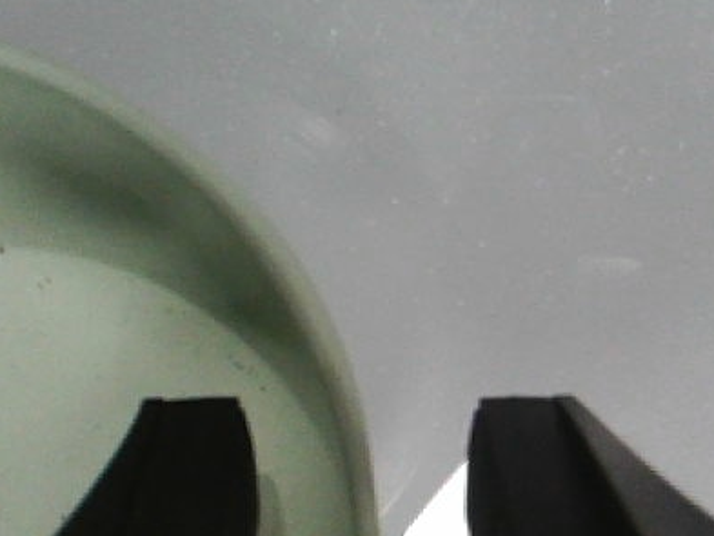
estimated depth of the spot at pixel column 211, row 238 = 15.6 cm.
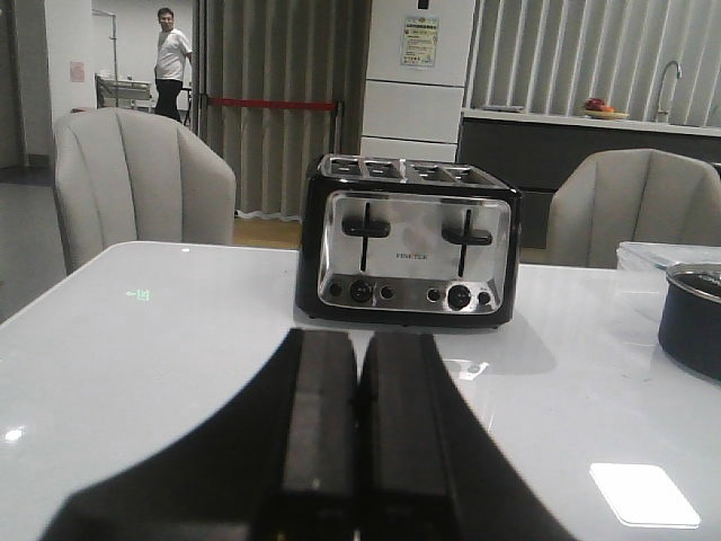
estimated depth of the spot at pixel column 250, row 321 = 65.2 cm.
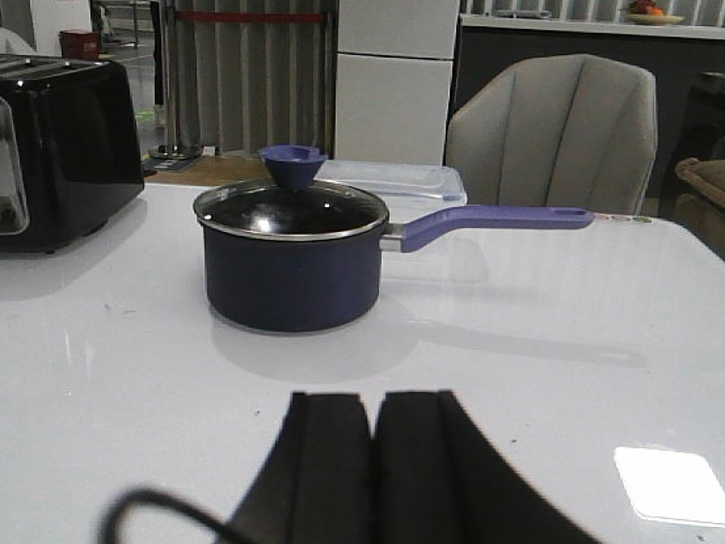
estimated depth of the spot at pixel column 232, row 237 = 51.9 cm.
